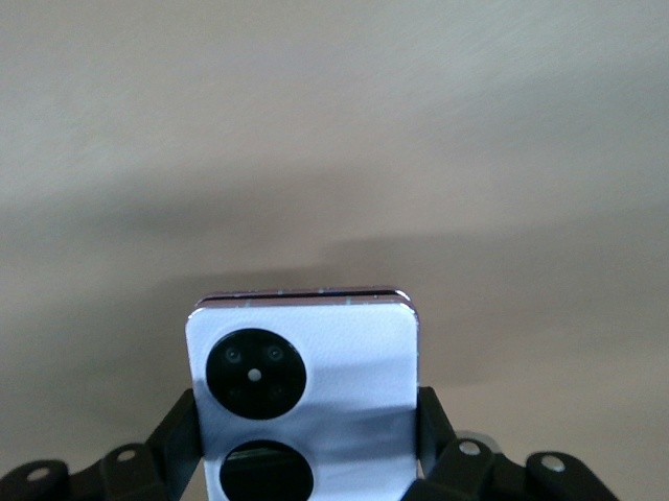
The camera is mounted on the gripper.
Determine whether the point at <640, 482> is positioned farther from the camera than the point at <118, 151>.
yes
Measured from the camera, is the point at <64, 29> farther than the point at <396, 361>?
yes
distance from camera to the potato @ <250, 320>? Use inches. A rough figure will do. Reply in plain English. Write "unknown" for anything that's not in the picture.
unknown
